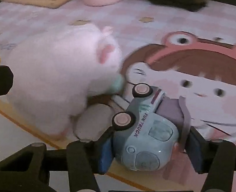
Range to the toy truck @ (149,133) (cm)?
Somewhere near 11.5 cm.
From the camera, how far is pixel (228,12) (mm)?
I'd estimate 322 mm.
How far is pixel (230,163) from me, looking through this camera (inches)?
Close to 2.8 in.
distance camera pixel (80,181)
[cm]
It's roughly 6.8 cm from the lens.
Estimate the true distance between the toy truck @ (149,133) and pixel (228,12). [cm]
It's about 31.5 cm.
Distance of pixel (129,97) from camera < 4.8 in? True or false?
false
